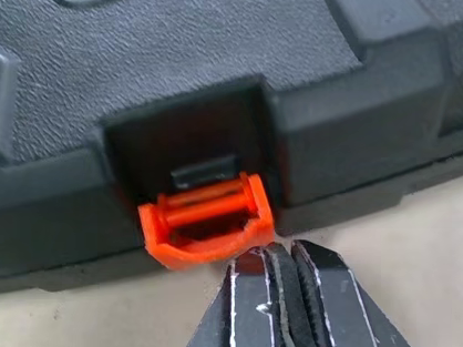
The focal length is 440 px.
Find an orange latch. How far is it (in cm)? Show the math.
Pixel: (207, 217)
Edge pixels: (144, 240), (269, 206)
Size in pixels = sqrt((269 - 144)^2 + (240 - 206)^2) = 130 px
True size ≈ 2.4 cm
Depth = focal length * true size / size in pixels = 440 * 2.4 / 130 = 8.1 cm
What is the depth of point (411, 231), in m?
0.110
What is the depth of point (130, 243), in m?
0.095
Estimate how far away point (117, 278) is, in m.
0.115
